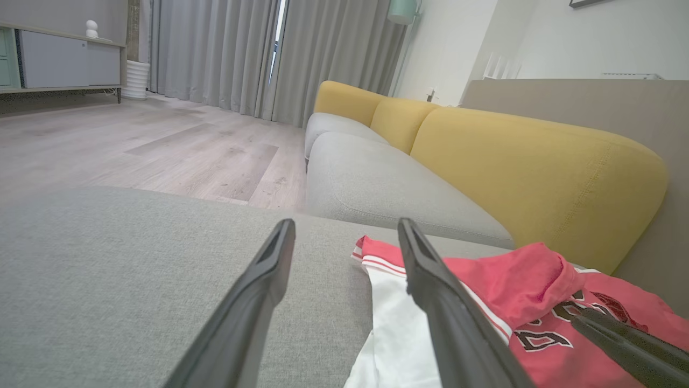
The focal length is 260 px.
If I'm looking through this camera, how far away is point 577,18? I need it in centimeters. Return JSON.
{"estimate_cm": 129.6}
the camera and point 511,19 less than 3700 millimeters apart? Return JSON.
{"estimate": true}
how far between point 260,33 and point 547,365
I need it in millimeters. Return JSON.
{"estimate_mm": 3724}
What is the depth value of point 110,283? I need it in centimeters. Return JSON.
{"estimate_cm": 21.6}
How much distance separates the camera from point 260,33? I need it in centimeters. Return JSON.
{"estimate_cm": 302.1}
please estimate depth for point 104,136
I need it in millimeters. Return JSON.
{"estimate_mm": 1470}
